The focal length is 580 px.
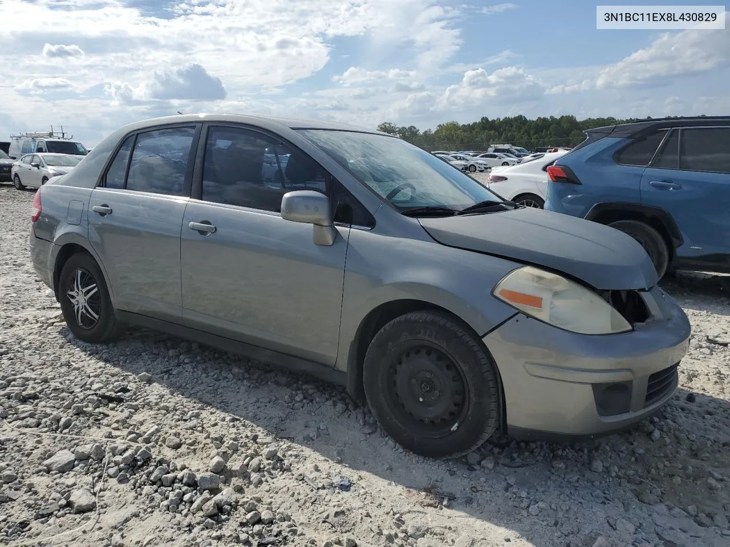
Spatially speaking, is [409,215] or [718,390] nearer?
[409,215]

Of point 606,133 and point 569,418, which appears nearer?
point 569,418

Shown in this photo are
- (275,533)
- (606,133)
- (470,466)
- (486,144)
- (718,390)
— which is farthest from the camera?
(486,144)

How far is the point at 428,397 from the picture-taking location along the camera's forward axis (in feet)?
9.16

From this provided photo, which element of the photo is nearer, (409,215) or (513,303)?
(513,303)

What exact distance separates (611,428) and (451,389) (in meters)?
0.72

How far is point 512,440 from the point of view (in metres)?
3.08

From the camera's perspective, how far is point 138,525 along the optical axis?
2369 millimetres

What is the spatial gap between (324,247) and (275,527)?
53.9 inches

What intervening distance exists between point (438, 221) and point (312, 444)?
1.32m

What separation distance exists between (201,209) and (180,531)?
1.91 m

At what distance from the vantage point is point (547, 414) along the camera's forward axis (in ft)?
8.36

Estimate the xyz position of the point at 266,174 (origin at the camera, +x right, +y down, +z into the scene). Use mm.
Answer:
(-584, -588, 3432)

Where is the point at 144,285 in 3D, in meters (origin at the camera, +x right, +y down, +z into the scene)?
(-1.47, 0.08, 3.88)

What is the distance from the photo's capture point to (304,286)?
3104 mm

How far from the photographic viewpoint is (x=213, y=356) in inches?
164

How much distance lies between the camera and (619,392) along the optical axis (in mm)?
2570

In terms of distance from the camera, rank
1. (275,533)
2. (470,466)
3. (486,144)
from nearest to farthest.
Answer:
1. (275,533)
2. (470,466)
3. (486,144)

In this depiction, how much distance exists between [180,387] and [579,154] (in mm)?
4801

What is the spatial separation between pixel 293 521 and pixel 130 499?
73cm

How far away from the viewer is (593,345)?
248cm

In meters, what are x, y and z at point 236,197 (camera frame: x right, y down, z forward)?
(-0.77, -0.46, 3.49)

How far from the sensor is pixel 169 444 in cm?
296
